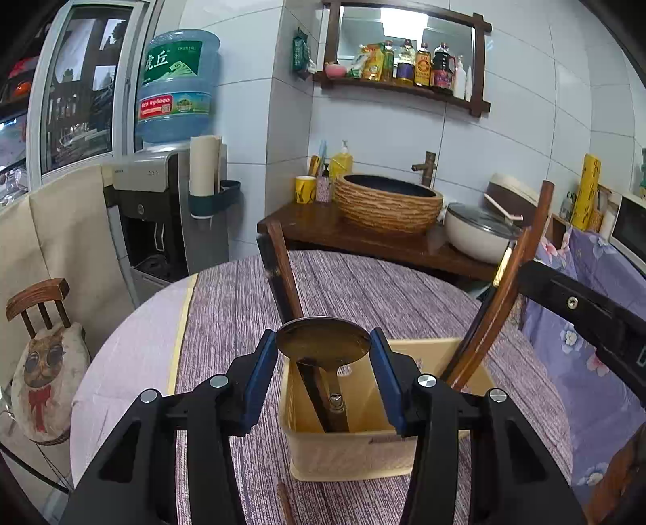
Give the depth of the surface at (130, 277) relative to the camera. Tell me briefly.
The camera is separated from the surface at (130, 277) by 29.8 inches.
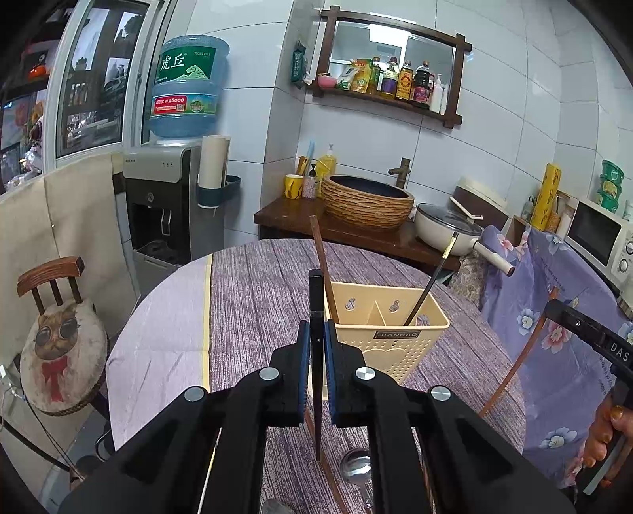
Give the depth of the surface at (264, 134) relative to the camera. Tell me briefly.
The camera is separated from the surface at (264, 134) by 30.6 inches.
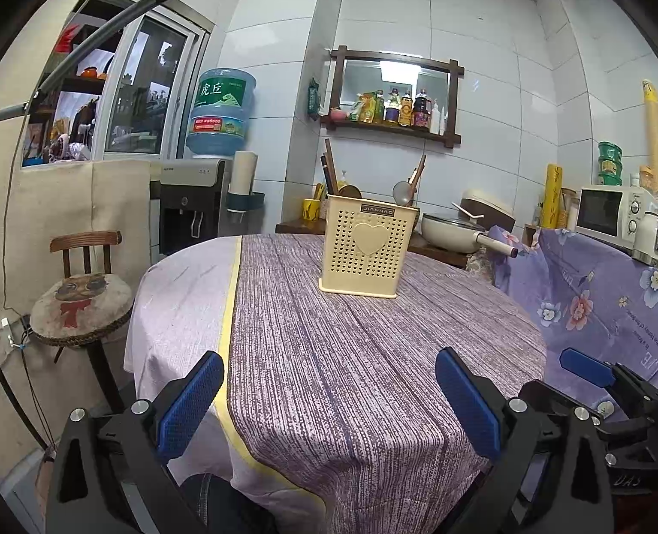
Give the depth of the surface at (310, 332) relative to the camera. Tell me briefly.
The camera is separated from the surface at (310, 332) by 11.9 inches.
